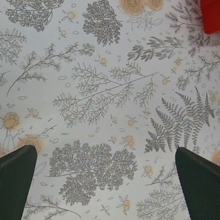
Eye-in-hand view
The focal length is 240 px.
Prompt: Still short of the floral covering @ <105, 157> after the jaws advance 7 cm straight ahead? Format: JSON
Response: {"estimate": true}

